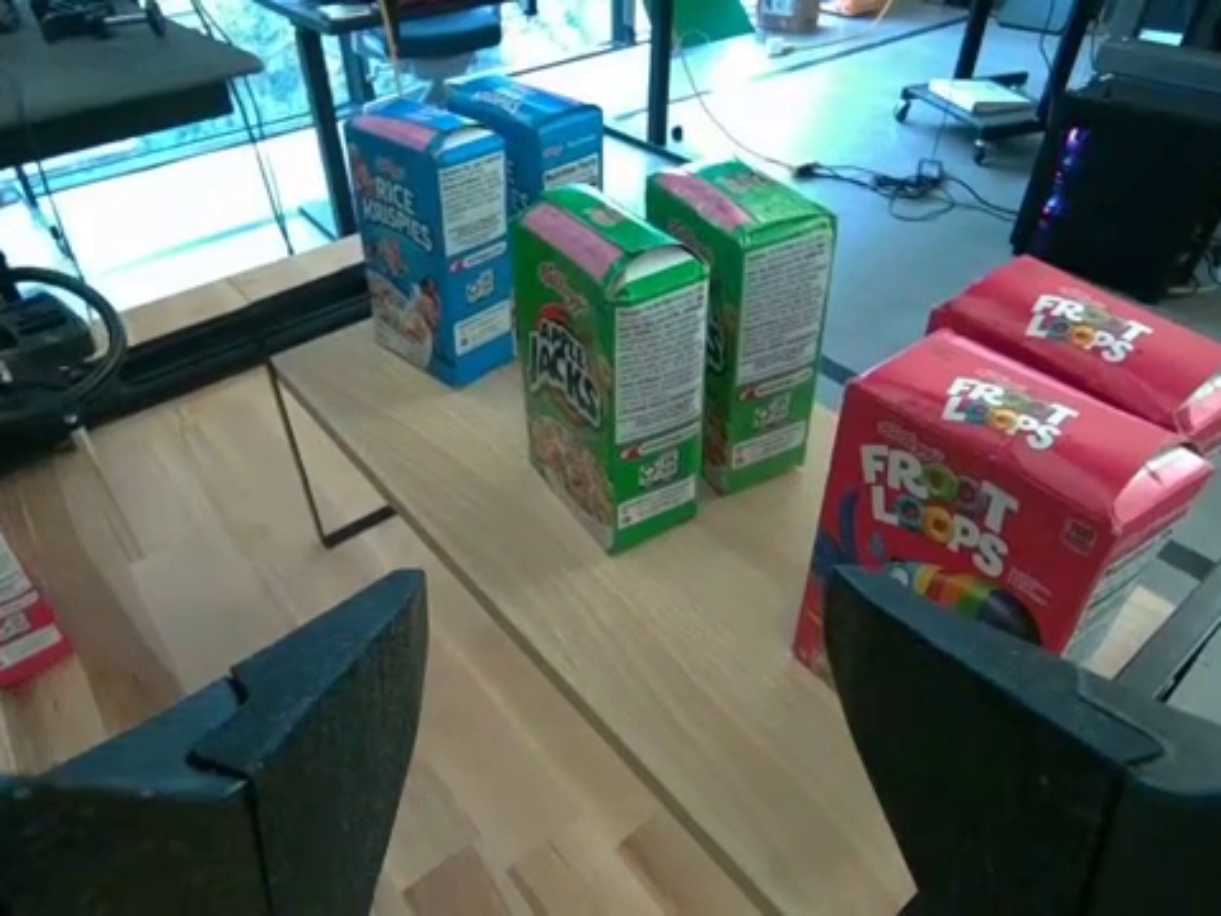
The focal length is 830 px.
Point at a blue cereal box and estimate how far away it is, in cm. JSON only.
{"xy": [426, 156], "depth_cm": 35.6}
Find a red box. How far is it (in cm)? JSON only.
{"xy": [1008, 492], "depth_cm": 19.4}
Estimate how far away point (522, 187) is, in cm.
39.4
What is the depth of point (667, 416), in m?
0.30
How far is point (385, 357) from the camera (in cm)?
45.5
